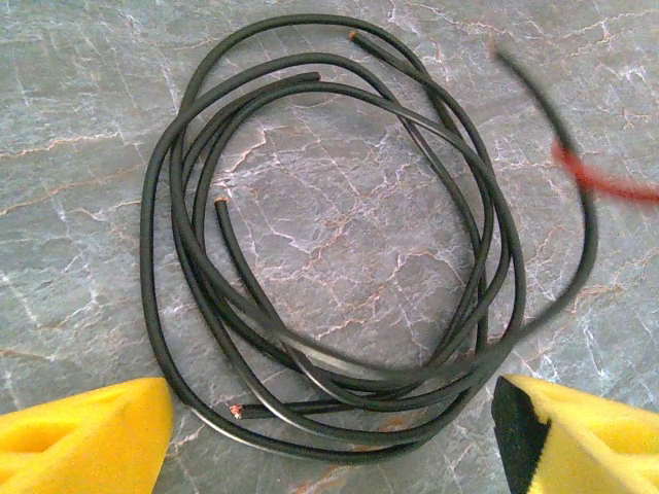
Operator: How much distance separates the camera from the spot at (284, 198), in cm?
Robot: Approximately 12.2 centimetres.
Operator: Tell me which of the spot at (563, 258) and the spot at (54, 451) is more distant from the lens.
Robot: The spot at (563, 258).
Operator: The spot at (115, 37) closer than 20 centimetres to the lens?
Robot: Yes.
Operator: Depth ordering question: the spot at (117, 306) in front of the spot at (446, 162) relative to the camera?
Robot: Yes.
